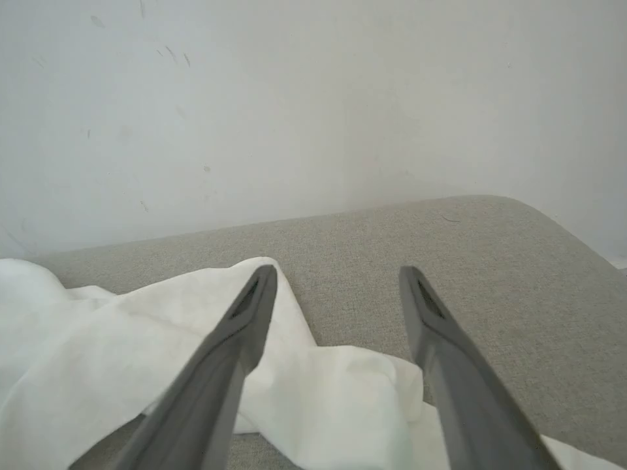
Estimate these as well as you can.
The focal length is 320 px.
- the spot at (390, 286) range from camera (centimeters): 26.8
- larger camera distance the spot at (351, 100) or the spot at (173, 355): spot at (351, 100)
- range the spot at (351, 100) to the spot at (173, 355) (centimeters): 38.9
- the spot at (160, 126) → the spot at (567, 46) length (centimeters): 58.0
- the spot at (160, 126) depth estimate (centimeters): 47.8
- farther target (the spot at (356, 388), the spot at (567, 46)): spot at (567, 46)
